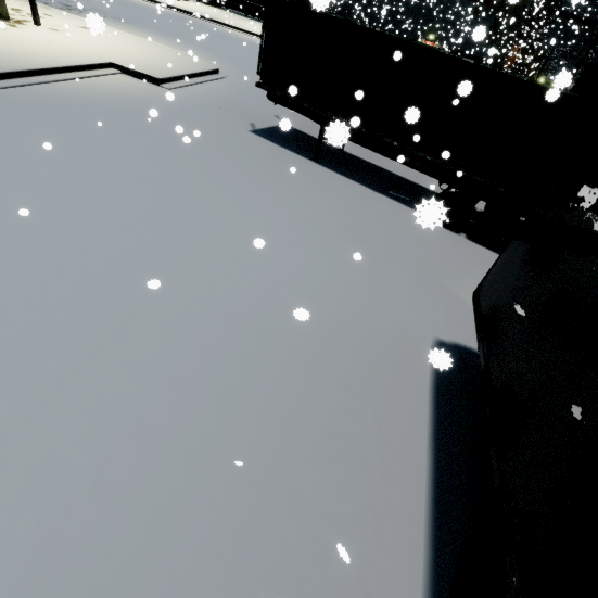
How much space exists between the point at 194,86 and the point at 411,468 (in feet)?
52.0

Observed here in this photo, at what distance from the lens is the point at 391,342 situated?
570 cm

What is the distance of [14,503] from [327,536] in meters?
2.88

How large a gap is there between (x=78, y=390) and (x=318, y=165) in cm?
913

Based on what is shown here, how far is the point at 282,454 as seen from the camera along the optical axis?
400 centimetres

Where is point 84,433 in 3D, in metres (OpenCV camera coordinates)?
(-2.25, 1.41, 3.77)

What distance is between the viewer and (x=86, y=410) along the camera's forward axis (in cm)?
393

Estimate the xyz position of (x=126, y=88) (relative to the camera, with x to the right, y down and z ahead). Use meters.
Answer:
(-5.96, -7.34, 12.25)

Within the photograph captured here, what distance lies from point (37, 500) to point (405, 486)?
12.1 feet

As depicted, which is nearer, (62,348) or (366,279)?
(62,348)

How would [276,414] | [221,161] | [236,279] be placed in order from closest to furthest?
[276,414], [236,279], [221,161]

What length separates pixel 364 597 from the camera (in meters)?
3.19

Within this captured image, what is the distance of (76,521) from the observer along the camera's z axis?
3.21 metres

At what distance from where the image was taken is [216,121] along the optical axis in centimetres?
1181

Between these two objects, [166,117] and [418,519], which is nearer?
[418,519]

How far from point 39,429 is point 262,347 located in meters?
2.62

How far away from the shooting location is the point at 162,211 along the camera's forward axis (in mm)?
7144

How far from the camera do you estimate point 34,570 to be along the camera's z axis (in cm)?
294

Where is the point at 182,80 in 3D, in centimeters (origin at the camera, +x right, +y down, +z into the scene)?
(-468, -889, 1424)

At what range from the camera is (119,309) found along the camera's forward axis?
16.6 feet

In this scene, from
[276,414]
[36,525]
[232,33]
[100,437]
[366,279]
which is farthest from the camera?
[232,33]

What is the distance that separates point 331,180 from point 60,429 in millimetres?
8771
